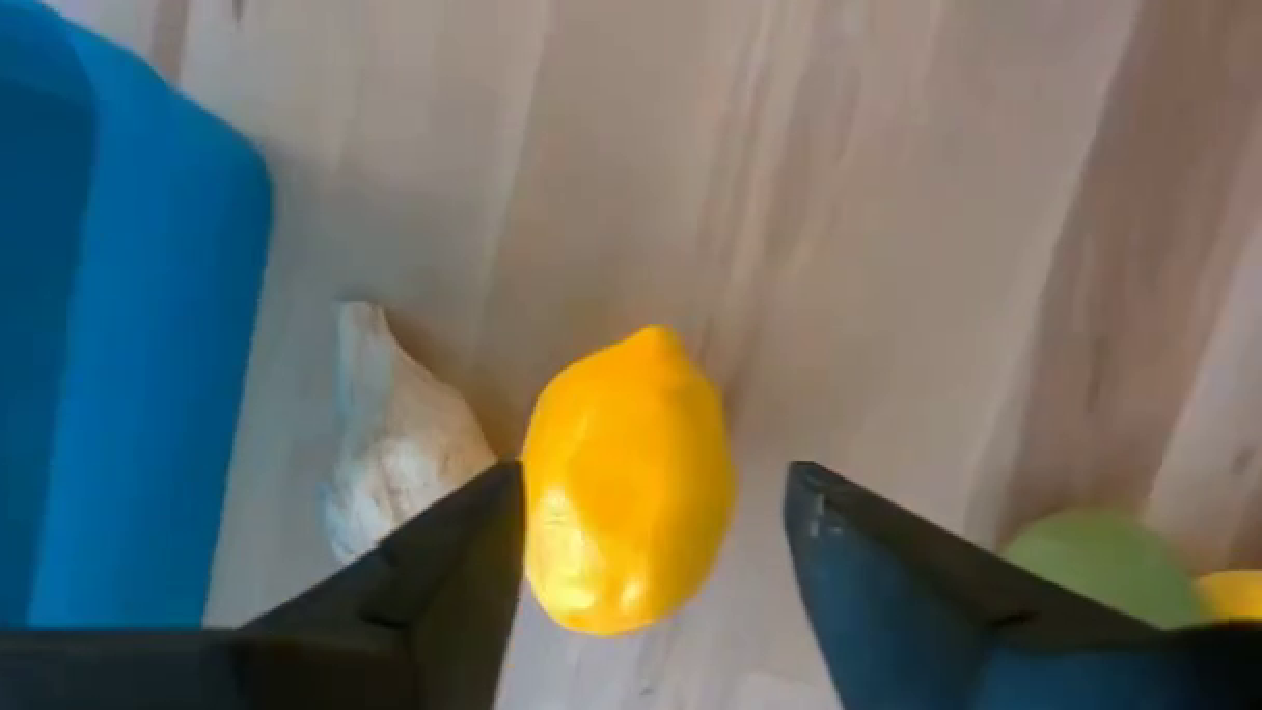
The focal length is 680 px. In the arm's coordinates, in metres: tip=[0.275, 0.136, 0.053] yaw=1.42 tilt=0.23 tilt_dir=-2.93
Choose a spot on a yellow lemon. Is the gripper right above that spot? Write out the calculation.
Yellow lemon: at (627, 457)
Where the gripper would land: (664, 461)
Gap right in the picture ≈ -0.007 m
Gap up in the picture ≈ 0.000 m
Picture right, in the arm's axes = (cos(yaw), sin(yaw)) = (cos(1.42), sin(1.42)) = (0.150, 0.989)
Picture up, in the arm's axes = (-sin(yaw), cos(yaw)) = (-0.989, 0.150)
Move = gap right · picture right + gap up · picture up = -0.007 · (0.150, 0.989) + 0.000 · (-0.989, 0.150) = (-0.001, -0.007) m
Target = tip + move = (0.275, 0.136) + (-0.001, -0.007) = (0.274, 0.129) m
Length of the move = √((-0.001)² + (-0.007)²) = 0.007 m
Lined up (within 0.02 m)? 0.007 < 0.02, so yes
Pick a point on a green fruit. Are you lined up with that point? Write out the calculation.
Green fruit: at (1084, 549)
Where the gripper would land: (664, 461)
Gap right in the picture ≈ 0.096 m
Gap up in the picture ≈ -0.025 m
Picture right, in the arm's axes = (cos(yaw), sin(yaw)) = (cos(1.42), sin(1.42)) = (0.150, 0.989)
Picture up, in the arm's axes = (-sin(yaw), cos(yaw)) = (-0.989, 0.150)
Move = gap right · picture right + gap up · picture up = 0.096 · (0.150, 0.989) + (-0.025) · (-0.989, 0.150) = (0.039, 0.091) m
Target = tip + move = (0.275, 0.136) + (0.039, 0.091) = (0.314, 0.227) m
Length of the move = √(0.039² + 0.091²) = 0.099 m
Lined up (within 0.02 m)? 0.099 ≥ 0.02, so no
